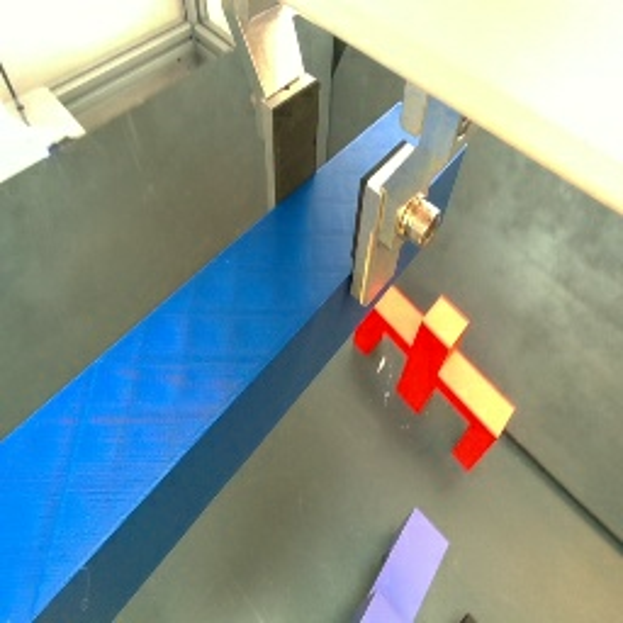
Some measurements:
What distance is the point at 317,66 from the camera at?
45.7 cm

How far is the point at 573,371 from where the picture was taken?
35.8 cm

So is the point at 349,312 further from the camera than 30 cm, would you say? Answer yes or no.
No

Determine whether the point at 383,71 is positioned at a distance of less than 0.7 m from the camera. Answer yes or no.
Yes

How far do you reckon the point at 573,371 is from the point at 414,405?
14.8 cm

